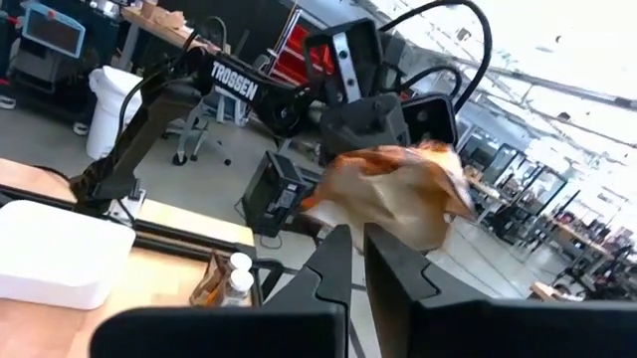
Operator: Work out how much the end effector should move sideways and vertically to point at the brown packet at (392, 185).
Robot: Right by 0.7 inches, up by 0.3 inches.
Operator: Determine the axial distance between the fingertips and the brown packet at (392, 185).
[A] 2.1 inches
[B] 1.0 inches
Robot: [B]
